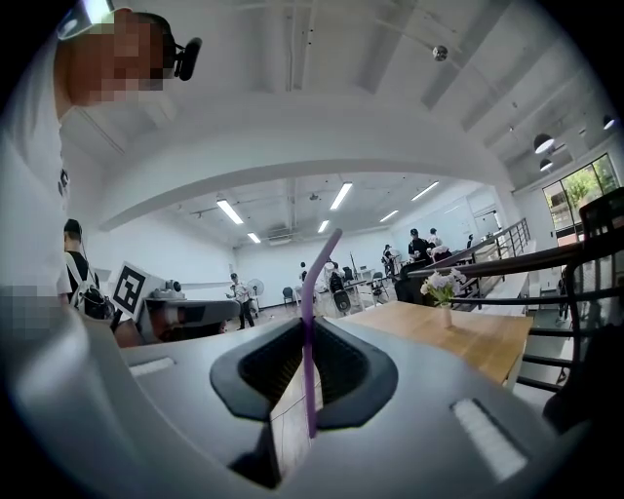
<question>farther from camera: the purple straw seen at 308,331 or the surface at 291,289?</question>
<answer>surface at 291,289</answer>
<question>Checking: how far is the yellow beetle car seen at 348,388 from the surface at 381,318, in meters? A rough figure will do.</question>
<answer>Not found.</answer>
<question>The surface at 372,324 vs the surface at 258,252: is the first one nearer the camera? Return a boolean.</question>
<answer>True</answer>
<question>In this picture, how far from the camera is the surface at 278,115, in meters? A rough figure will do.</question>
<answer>1.2</answer>
